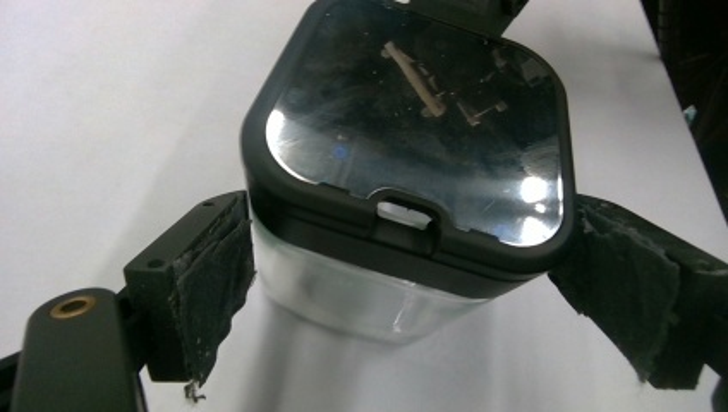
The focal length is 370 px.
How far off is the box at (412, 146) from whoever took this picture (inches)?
about 3.1 in

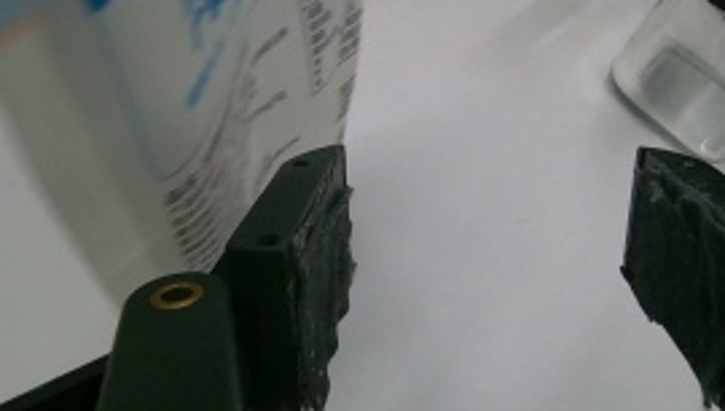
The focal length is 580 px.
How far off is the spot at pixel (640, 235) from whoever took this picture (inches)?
about 4.1 in

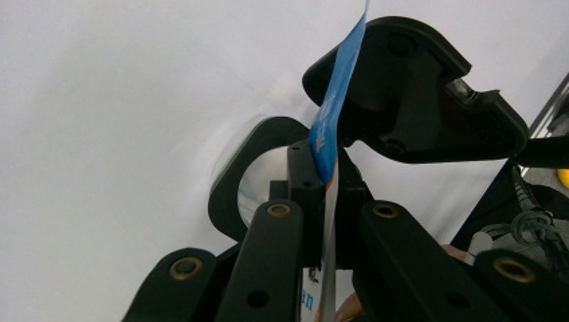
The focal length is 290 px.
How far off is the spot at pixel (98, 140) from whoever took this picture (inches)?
about 8.3 in

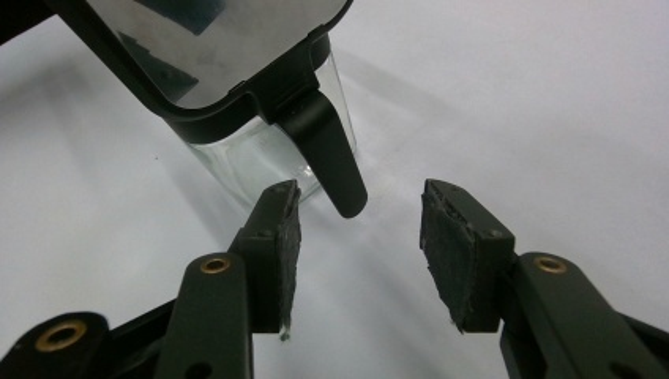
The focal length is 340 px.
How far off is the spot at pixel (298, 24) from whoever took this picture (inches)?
about 3.7 in

